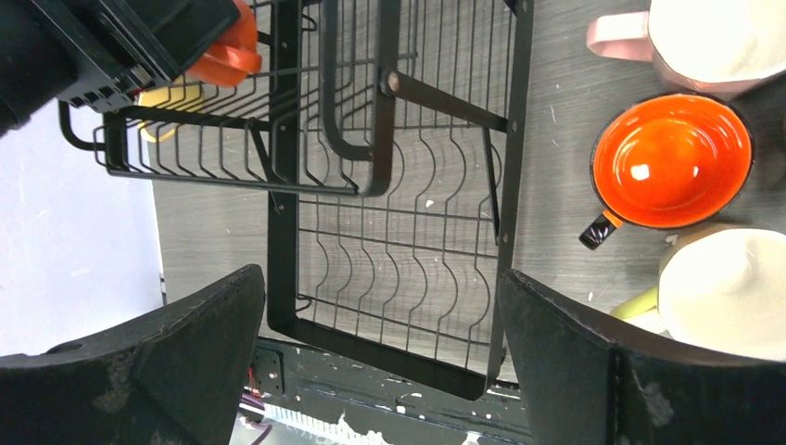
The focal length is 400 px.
In the camera image, does the pink cup at (x=713, y=37) fail to be on the gripper's right?
no
If you slide a sheet of paper up over the printed photo from its bottom edge, which of the pink cup at (x=713, y=37) or the yellow cup at (x=731, y=287) gets hidden first?
the yellow cup
After turning this image 90 degrees to the right, is the pink cup at (x=713, y=37) in the bottom or top half?
bottom
To push the yellow cup at (x=731, y=287) off the farther of the photo's left and right edges, which side of it do I poke, left or right?
right
